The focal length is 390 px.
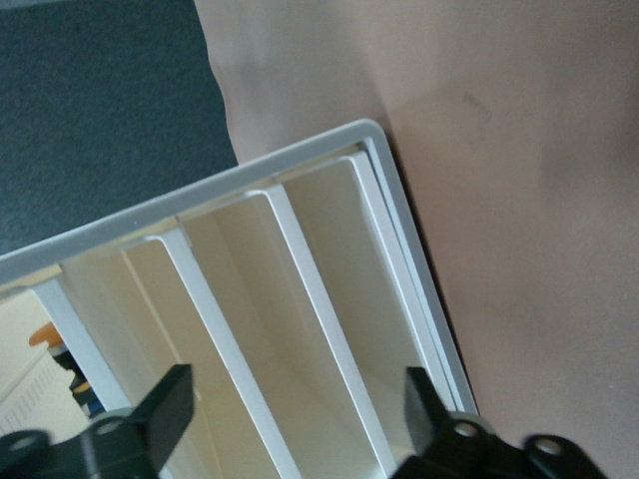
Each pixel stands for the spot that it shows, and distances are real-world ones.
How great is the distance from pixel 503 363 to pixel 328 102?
0.240m

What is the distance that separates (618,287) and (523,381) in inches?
4.21

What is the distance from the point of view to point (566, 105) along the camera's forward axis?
0.157 metres

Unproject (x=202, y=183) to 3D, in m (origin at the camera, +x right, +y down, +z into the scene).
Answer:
(-0.067, -0.034, 0.214)

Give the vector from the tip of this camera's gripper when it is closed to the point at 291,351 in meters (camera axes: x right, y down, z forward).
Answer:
(-0.035, 0.092, 0.387)

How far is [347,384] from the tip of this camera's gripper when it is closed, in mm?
110

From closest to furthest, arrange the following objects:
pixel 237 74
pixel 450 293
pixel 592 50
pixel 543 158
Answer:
1. pixel 592 50
2. pixel 543 158
3. pixel 450 293
4. pixel 237 74

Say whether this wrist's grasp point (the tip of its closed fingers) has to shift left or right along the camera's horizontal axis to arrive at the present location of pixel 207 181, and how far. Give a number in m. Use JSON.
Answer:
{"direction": "left", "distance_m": 0.054}

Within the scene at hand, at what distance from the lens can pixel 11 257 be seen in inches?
7.15

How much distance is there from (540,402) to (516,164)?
15.6 centimetres

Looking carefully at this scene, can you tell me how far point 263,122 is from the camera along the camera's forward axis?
0.481m

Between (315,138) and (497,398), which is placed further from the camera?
(497,398)

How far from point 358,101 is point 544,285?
17.6 cm

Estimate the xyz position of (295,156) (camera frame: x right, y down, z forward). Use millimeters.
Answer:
(-17, -54, 237)

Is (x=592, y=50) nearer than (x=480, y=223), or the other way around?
(x=592, y=50)

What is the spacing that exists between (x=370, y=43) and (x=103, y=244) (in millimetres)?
200

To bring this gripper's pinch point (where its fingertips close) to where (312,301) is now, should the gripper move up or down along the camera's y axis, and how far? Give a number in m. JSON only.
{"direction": "up", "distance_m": 0.024}

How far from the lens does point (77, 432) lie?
0.988 ft

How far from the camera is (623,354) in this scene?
0.179m

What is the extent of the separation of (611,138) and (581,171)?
1.8cm

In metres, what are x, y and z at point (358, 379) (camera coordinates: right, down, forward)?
(0.025, 0.094, 0.267)

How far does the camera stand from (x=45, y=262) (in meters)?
0.187

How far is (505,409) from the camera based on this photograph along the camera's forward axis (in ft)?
0.918

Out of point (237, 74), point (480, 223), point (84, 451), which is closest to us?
point (84, 451)

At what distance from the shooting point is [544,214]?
187 millimetres

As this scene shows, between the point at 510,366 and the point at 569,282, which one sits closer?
the point at 569,282

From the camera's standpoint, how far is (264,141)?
50.7 centimetres
